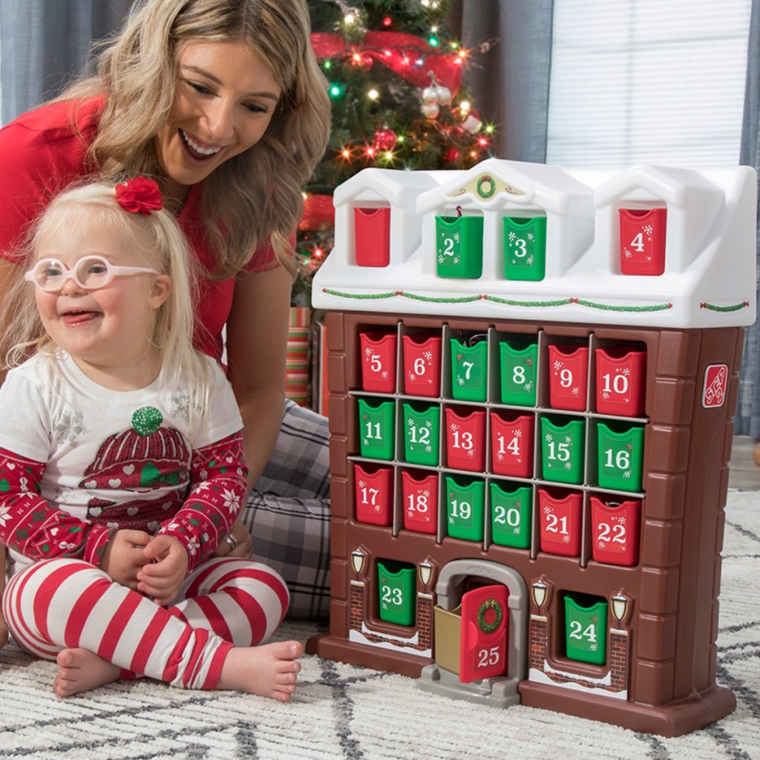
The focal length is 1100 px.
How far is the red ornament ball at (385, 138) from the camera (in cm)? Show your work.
Edges: (373, 140), (398, 140)
Physical span ~ 6.4 cm
Span in the image = 398 - 373 = 25 px
Depth = focal length * physical span / span in the image = 1100 * 6.4 / 25 = 281.6 cm
